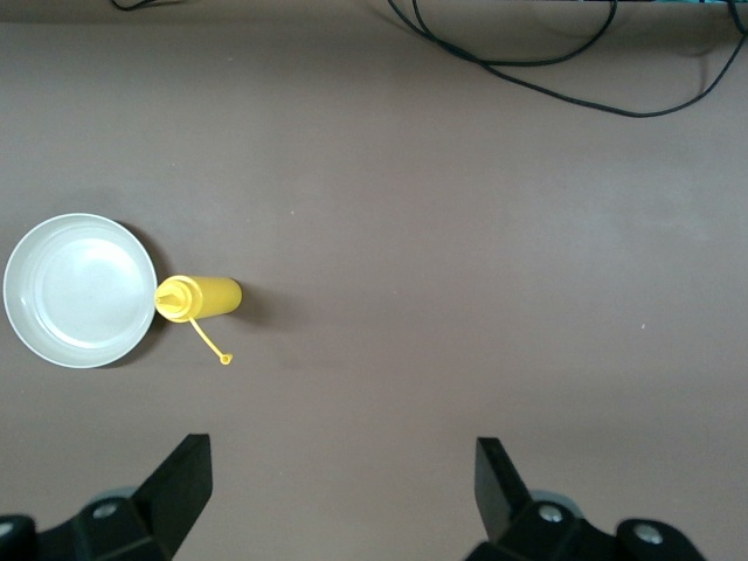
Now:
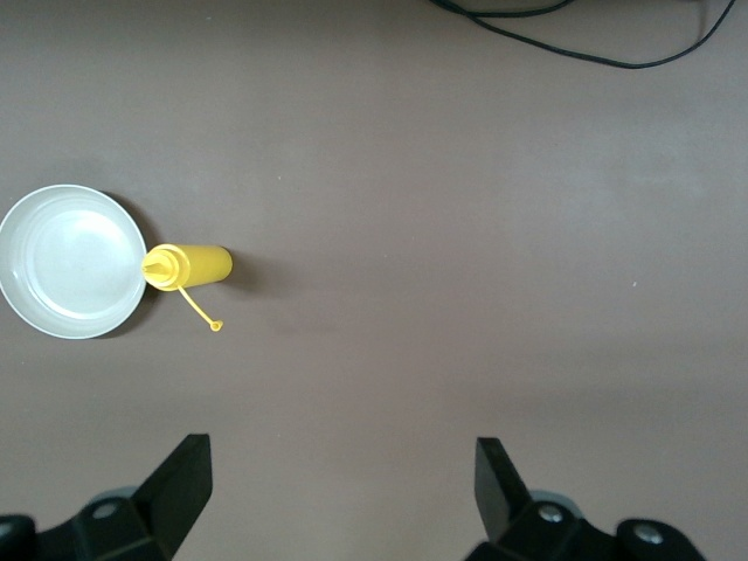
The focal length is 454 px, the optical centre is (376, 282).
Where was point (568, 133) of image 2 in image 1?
[577, 177]
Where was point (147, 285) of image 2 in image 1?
[157, 315]
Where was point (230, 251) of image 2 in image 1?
[240, 284]
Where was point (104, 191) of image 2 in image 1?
[118, 220]
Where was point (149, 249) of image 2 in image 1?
[160, 279]
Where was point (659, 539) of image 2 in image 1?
on the gripper
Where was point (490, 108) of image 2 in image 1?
[500, 150]
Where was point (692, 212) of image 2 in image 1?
[699, 256]
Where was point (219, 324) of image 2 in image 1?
[228, 357]
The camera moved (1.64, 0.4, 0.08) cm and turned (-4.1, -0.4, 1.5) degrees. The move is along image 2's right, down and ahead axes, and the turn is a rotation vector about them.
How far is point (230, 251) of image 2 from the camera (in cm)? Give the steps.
Match in image 1: (240, 284)
Lens distortion: small
With the camera's turn undone = (240, 284) rotated by (4.1, 0.4, -1.5) degrees = (243, 255)
Shift in x = 243 - 230 = 13 px
Pixels from centre = 243 - 376 = -133 px
Depth = (focal length * move right - pixels from centre * move ahead) / shift = (454 * 1.64 - (-133) * 0.08) / 13 = (744.56 - (-10.64)) / 13 = 755.2 / 13 = 58.1 cm
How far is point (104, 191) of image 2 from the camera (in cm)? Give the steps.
Match in image 1: (118, 220)
Lens distortion: small
With the camera's turn undone = (118, 220) rotated by (4.1, 0.4, -1.5) degrees = (117, 194)
Shift in x = 117 - 104 = 13 px
Pixels from centre = 117 - 376 = -259 px
Depth = (focal length * move right - pixels from centre * move ahead) / shift = (454 * 1.64 - (-259) * 0.08) / 13 = (744.56 - (-20.72)) / 13 = 765.28 / 13 = 58.9 cm
